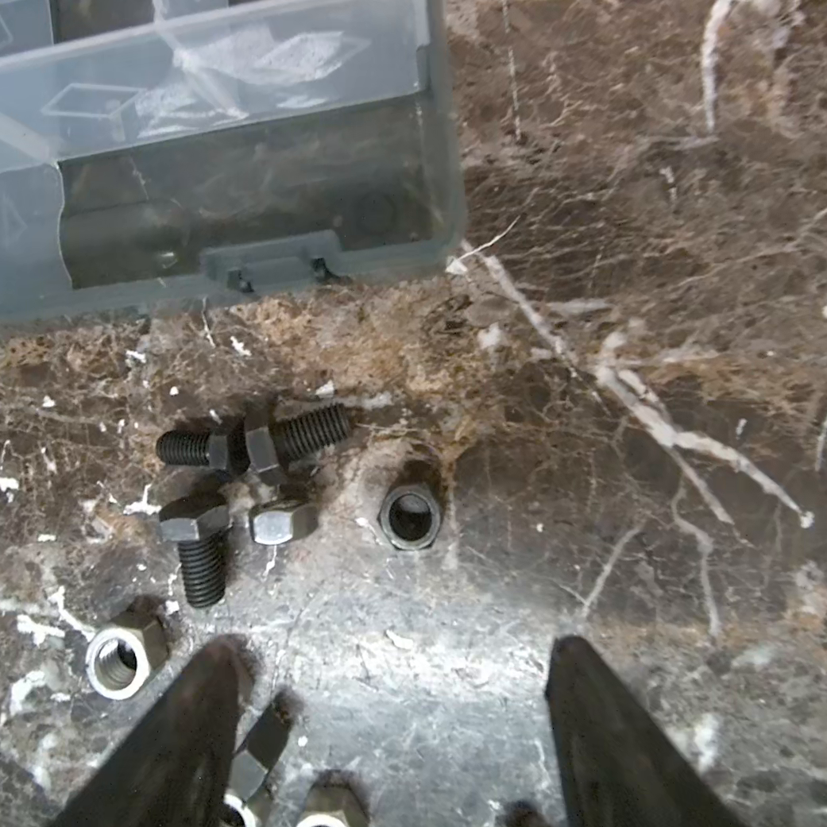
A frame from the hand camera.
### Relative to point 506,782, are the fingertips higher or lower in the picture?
higher

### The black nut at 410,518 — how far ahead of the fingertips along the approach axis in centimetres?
8.3cm

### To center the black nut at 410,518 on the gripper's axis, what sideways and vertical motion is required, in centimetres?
0.5cm right, then 4.0cm down

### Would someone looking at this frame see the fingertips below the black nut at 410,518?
yes

